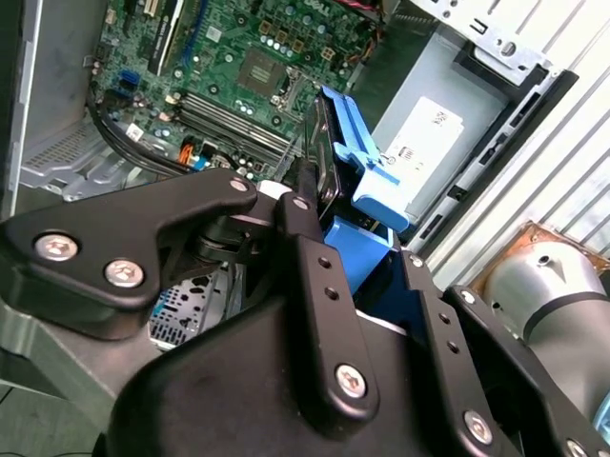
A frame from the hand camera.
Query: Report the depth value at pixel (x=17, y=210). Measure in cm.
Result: roughly 31.4 cm
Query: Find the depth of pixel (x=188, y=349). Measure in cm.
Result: roughly 6.3 cm
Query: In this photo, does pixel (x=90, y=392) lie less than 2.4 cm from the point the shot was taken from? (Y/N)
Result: N
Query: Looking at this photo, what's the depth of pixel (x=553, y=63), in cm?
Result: roughly 25.4 cm
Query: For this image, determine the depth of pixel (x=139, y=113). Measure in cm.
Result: roughly 41.4 cm
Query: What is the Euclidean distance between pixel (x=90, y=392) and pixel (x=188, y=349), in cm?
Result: roughly 1.7 cm
